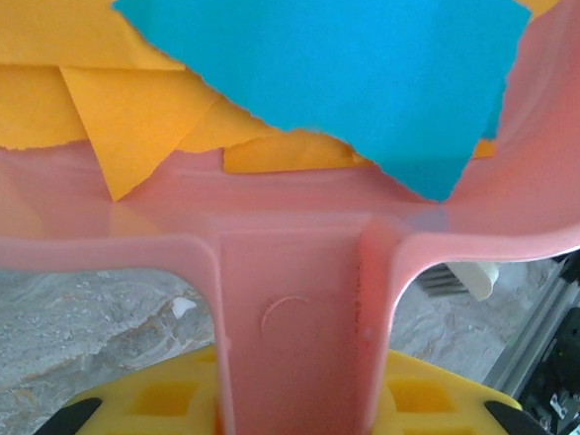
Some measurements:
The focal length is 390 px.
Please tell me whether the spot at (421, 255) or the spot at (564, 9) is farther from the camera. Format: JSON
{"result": "spot at (564, 9)"}

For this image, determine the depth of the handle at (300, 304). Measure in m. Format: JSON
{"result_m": 0.060}

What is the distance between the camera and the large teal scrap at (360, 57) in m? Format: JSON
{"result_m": 0.069}

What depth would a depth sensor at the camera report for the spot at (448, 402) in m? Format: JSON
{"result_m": 0.067}

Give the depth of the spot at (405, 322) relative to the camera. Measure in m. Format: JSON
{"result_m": 0.453}

